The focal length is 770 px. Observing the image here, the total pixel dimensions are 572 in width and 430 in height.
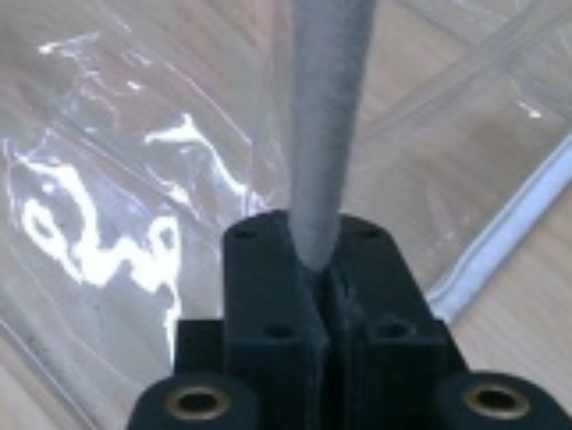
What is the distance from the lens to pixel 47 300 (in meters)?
0.191

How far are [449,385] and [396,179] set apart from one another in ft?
0.546

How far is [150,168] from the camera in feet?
0.728

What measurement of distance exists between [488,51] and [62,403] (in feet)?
0.639

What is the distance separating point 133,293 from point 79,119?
0.205 ft

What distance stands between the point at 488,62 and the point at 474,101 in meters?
0.023

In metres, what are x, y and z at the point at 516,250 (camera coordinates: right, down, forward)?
(0.067, 0.010, 0.231)

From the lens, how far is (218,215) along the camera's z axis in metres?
0.217

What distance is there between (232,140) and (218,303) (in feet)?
0.189

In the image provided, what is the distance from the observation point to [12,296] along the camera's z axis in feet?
0.620

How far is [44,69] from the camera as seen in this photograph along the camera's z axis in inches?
9.36

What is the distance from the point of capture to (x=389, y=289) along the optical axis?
9.0 centimetres

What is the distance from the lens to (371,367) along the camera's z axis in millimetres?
78

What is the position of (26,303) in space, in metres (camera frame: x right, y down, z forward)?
(-0.065, 0.022, 0.189)

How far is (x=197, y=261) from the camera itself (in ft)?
0.677

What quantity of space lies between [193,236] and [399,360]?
0.454 ft

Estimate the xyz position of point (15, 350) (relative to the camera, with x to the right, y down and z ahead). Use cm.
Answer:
(-6.5, 3.3, 18.1)

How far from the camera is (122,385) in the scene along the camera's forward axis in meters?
0.181
